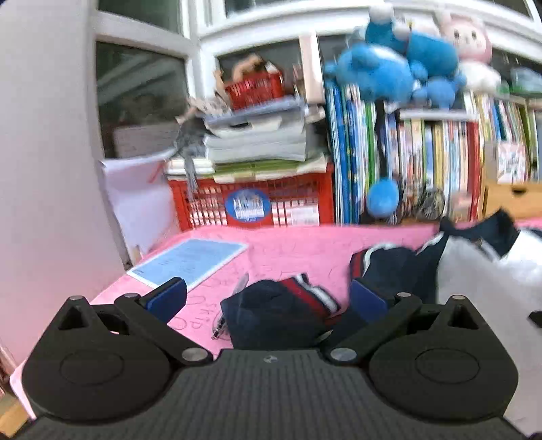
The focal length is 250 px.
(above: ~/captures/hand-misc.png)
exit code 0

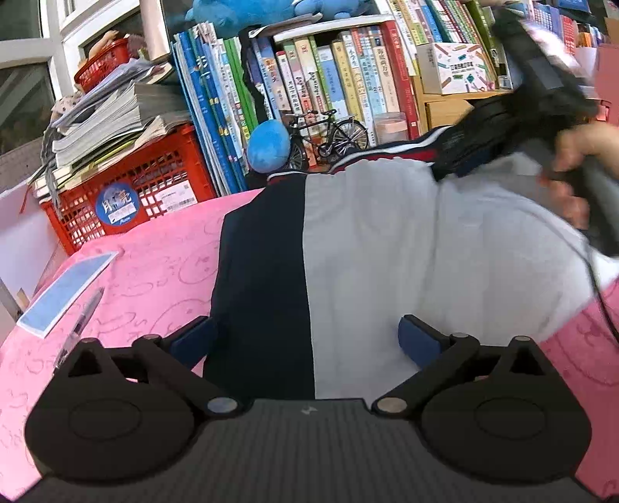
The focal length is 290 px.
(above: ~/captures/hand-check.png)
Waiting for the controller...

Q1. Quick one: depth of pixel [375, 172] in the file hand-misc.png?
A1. 0.478 m.

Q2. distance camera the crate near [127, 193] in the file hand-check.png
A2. 0.407 m.

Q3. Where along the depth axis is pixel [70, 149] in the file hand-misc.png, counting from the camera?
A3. 0.306 m.

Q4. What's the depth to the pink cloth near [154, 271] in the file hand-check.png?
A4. 0.288 m.

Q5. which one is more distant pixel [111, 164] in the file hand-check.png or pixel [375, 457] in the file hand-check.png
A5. Pixel [111, 164] in the file hand-check.png.

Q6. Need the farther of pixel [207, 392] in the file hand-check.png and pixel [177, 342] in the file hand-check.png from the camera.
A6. Pixel [177, 342] in the file hand-check.png.

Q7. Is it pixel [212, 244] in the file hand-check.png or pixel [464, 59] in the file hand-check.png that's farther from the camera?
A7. Pixel [464, 59] in the file hand-check.png.

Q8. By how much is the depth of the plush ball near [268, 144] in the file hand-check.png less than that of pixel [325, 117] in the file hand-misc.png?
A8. 0.077 m.

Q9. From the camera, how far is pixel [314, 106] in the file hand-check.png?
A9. 0.422 m.

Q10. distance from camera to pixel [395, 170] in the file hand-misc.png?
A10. 0.481 m.

